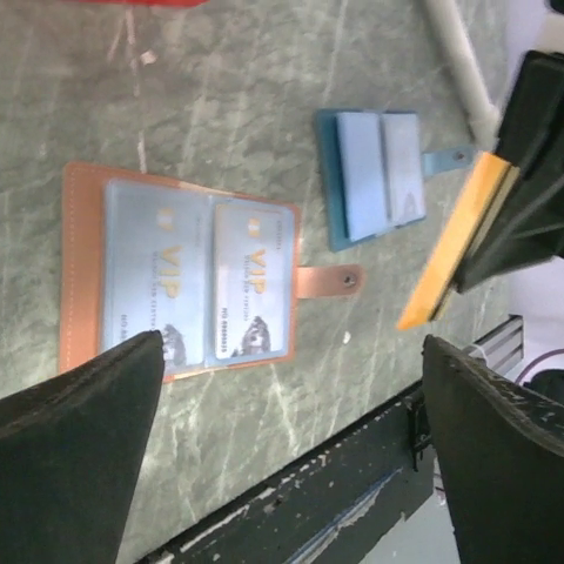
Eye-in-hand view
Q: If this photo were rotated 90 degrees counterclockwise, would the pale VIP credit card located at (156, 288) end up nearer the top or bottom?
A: bottom
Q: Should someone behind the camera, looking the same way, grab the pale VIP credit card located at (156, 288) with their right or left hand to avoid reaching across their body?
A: left
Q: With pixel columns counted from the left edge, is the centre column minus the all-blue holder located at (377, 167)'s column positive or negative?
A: negative
